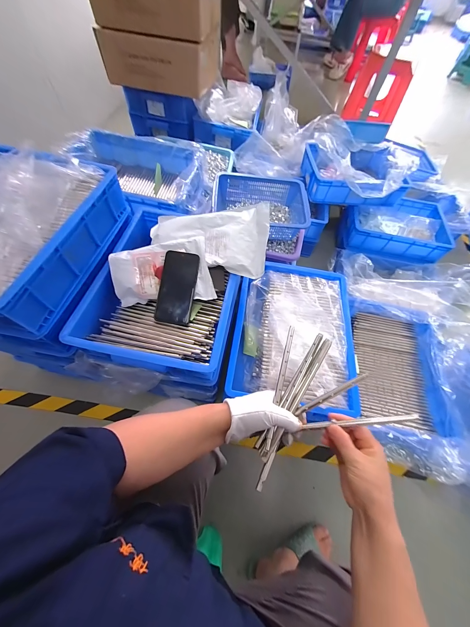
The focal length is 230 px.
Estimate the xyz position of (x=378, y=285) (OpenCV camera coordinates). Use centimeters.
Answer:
(46.3, -8.9, 74.7)

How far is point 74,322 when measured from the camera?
453mm

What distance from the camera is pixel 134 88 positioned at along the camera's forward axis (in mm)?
997

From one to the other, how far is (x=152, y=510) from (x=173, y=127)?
1442mm

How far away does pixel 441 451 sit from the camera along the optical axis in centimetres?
53.8

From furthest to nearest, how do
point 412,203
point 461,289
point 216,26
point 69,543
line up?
point 412,203, point 216,26, point 461,289, point 69,543

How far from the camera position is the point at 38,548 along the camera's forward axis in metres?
0.138

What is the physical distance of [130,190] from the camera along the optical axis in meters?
0.805

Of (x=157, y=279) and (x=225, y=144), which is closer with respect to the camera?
(x=157, y=279)

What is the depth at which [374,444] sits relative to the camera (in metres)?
0.314

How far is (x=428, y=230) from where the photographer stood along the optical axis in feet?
3.491

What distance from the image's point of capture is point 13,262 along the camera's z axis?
37.8 centimetres

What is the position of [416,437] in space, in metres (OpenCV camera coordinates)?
(0.428, 0.293, 0.548)

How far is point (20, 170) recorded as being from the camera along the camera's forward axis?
1.292ft

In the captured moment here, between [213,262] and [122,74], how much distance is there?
1036 millimetres

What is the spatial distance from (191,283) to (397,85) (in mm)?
2098

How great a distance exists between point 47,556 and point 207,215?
0.582 m

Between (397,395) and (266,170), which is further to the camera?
(266,170)

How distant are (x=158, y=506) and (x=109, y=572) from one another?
8.7 centimetres

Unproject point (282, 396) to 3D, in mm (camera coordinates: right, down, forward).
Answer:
(73, 128, 357)

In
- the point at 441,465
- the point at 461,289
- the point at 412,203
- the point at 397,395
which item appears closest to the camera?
the point at 441,465

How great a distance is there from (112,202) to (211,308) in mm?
350
